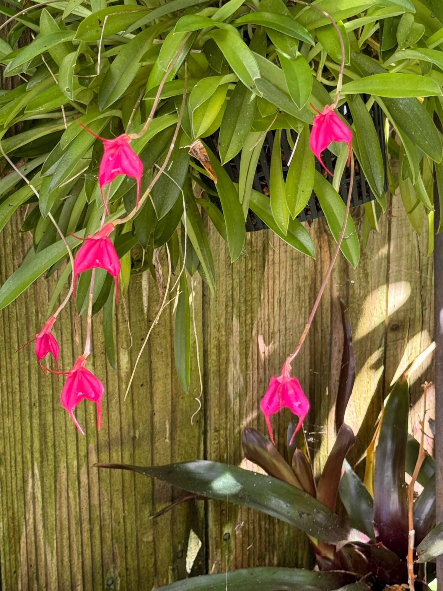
Grasp planning: width of the dark purple bromeliad leaf located at x=251, y=495? Answer in centimeters. 3.2 centimeters.
How far away from the viewer does the dark purple bromeliad leaf located at x=251, y=495 sit? Answer in centimeters. 79.6 centimeters.
Depth of the black plastic basket from the viewer? Answer in centimeters. 63.5 centimeters.
Let me know the length of the dark purple bromeliad leaf located at x=251, y=495. Answer in centimeters. 25.9 centimeters.
